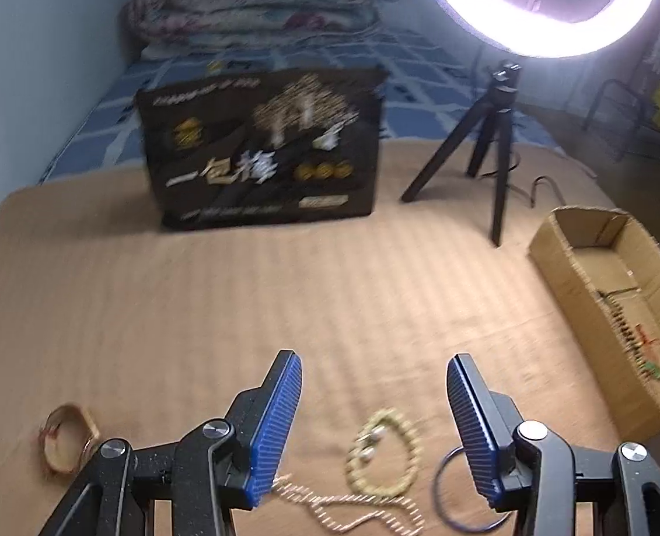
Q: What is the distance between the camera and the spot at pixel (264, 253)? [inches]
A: Close to 13.8 inches.
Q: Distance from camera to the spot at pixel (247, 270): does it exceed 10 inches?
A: yes
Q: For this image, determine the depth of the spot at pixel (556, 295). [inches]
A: That's 12.8 inches.
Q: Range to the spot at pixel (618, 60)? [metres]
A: The depth is 1.383 metres.
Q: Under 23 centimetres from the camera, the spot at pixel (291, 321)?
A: no
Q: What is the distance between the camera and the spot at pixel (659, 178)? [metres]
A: Approximately 1.340 metres.
